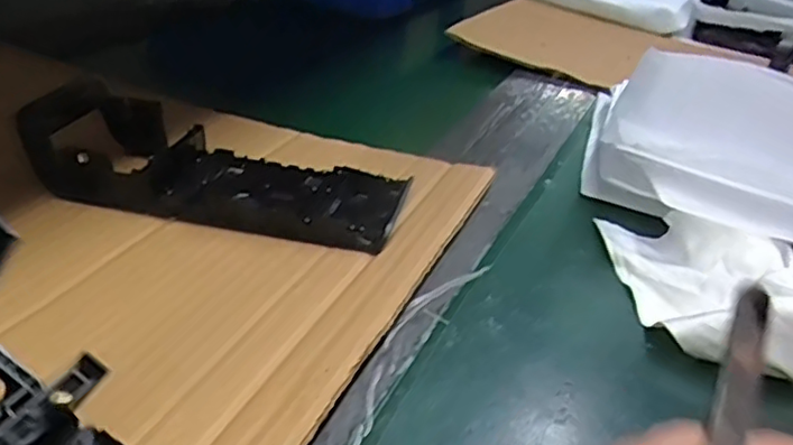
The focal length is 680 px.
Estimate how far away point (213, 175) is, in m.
0.377
